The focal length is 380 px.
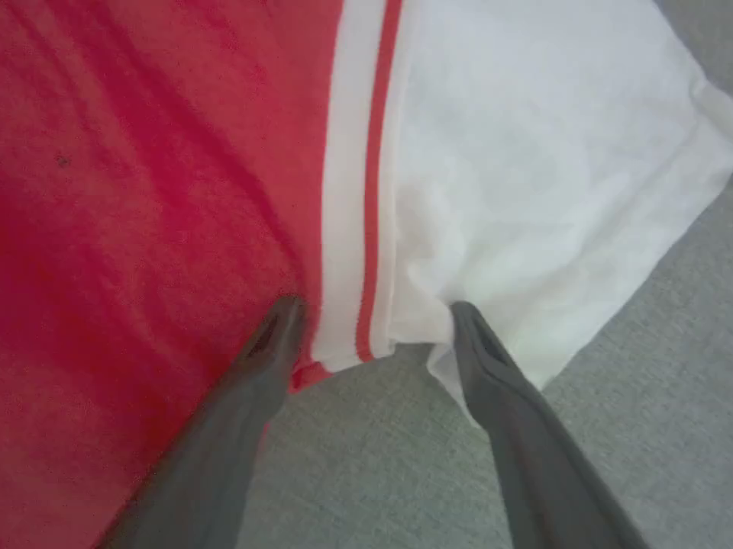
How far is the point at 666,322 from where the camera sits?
13.0cm

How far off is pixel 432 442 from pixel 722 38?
0.625 ft

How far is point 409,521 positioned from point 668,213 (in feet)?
0.45

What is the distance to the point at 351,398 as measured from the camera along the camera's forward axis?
111 millimetres

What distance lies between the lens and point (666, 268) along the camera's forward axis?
5.15 inches

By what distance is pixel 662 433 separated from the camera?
128 millimetres

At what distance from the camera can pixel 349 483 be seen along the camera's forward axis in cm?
11.1

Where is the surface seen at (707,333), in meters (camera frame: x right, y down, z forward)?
(0.122, 0.021, 0.133)

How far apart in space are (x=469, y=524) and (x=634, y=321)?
86 mm

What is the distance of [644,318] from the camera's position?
0.13 meters

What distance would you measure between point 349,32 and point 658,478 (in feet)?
0.58

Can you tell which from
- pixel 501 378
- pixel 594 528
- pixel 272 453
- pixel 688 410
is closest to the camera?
pixel 594 528

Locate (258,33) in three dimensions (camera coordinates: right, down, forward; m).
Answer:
(-0.030, -0.068, 0.105)

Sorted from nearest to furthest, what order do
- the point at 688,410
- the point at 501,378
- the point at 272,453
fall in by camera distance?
the point at 501,378 < the point at 272,453 < the point at 688,410

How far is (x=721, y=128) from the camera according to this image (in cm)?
13.5

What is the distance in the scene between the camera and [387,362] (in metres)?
0.11

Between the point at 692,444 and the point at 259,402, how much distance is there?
151 millimetres

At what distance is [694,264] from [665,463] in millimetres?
70

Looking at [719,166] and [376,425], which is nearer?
[376,425]

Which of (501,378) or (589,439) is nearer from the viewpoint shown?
(501,378)

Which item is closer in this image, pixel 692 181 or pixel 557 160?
pixel 557 160

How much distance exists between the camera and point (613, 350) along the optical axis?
126 millimetres

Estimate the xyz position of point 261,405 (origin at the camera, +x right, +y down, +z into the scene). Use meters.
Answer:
(-0.021, 0.027, 0.077)
